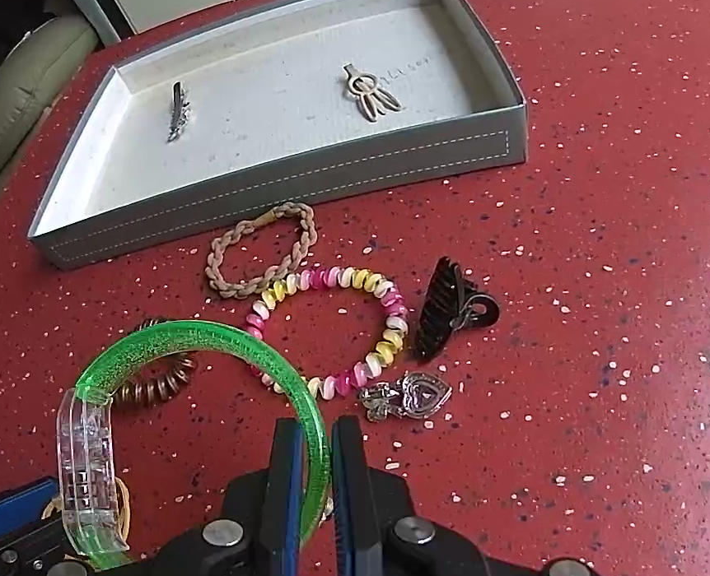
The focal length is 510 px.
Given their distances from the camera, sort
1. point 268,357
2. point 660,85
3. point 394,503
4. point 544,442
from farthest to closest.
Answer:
point 660,85 → point 544,442 → point 268,357 → point 394,503

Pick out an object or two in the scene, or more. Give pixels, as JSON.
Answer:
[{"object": "green glitter bangle", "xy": [193, 333]}]

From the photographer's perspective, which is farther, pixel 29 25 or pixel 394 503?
pixel 29 25

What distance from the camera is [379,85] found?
0.965 ft

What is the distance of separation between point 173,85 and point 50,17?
109.4cm

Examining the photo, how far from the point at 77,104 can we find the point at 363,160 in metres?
0.385

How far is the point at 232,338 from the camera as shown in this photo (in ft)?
0.421

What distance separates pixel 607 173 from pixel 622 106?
6.0 cm

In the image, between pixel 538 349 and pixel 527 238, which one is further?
pixel 527 238

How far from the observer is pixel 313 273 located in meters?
0.227

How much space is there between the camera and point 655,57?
0.271 m

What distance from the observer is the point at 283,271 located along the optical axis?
0.235 m

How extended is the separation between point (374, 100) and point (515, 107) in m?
0.102

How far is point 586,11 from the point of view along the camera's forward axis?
316mm

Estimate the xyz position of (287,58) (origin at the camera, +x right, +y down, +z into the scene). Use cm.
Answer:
(-4.9, -17.6, 35.6)

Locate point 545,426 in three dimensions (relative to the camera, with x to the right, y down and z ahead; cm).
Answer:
(7.0, 5.0, 17.1)

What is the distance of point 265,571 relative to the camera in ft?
0.220

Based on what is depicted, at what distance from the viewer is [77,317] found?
264 mm
